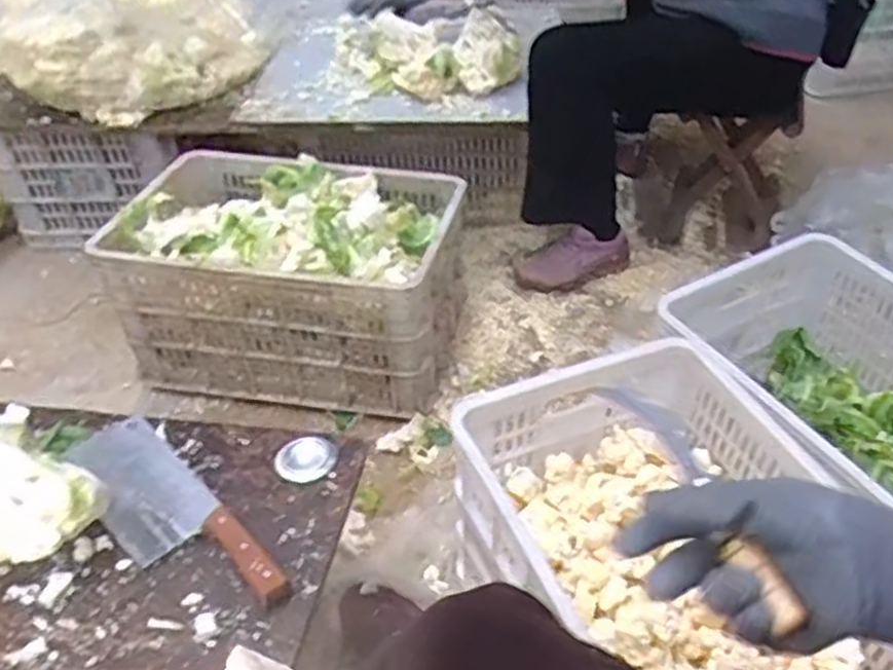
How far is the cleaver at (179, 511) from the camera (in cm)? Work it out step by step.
Opposite edges: (105, 426), (271, 605)
True size ≈ 24.5 cm
Size in the image = sqrt((271 - 105)^2 + (605 - 426)^2) = 244 px
Focal length ≈ 790 px
Depth = focal length * true size / size in the image = 790 * 24.5 / 244 = 79.3 cm
